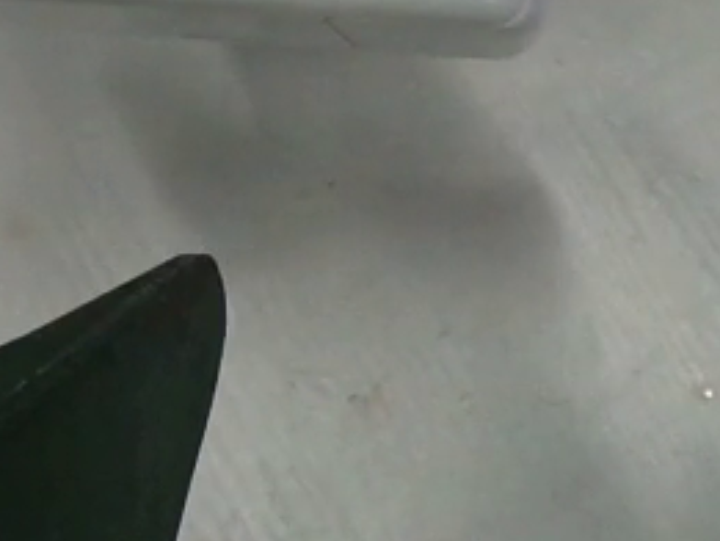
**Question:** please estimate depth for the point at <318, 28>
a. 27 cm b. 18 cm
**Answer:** b

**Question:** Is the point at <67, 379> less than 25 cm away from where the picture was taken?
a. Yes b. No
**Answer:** a

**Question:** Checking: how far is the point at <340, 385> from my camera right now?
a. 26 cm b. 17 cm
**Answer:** a

